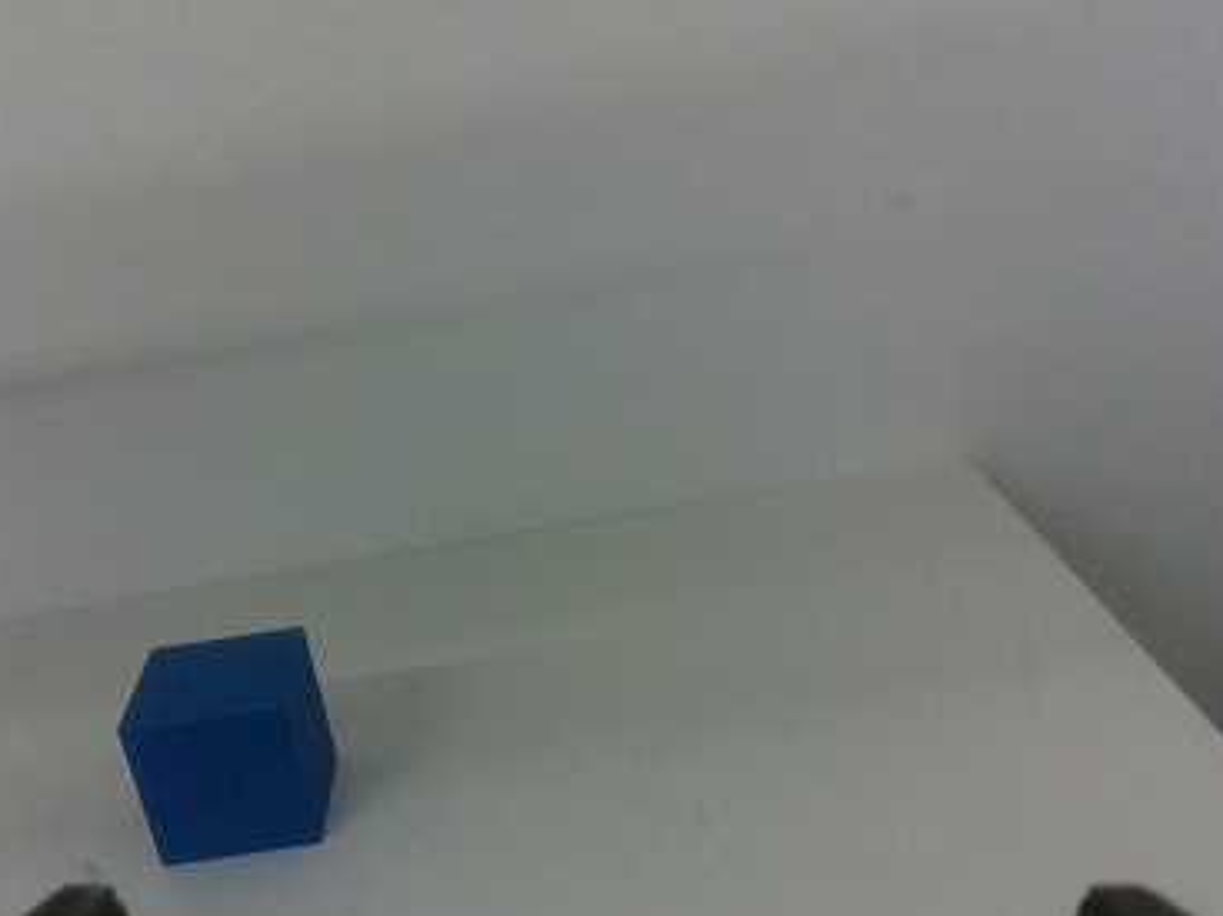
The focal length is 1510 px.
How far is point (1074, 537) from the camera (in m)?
0.691
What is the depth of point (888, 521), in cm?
62.3
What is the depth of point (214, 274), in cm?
61.2
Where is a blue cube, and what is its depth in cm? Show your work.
Position in the image: (224, 731)
Edge pixels: (211, 640), (243, 851)
Size in pixels = sqrt((243 - 211)^2 + (851 - 640)^2) = 213 px
Physical size ≈ 6.7 cm
Distance = focal length * physical size / size in pixels = 1510 * 6.7 / 213 = 47.5 cm
